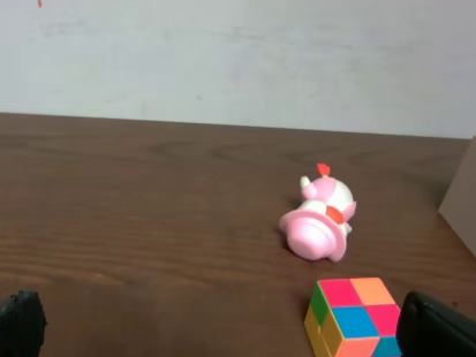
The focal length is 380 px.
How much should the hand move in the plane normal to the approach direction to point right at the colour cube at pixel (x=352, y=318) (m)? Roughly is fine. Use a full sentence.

It's 0.09 metres right and 0.12 metres down in the gripper's frame.

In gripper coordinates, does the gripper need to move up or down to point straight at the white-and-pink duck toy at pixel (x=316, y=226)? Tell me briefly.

It's down in the gripper's frame.

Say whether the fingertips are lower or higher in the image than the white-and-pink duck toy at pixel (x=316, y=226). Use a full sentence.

The fingertips are lower in the image.

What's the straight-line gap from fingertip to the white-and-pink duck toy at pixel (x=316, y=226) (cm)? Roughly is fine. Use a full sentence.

The white-and-pink duck toy at pixel (x=316, y=226) is located 26 centimetres from the end effector's fingertips.

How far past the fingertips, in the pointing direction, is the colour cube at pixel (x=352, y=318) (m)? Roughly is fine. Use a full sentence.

Along the gripper's pointing direction, the colour cube at pixel (x=352, y=318) lies ahead of the fingertips by 0.11 metres.

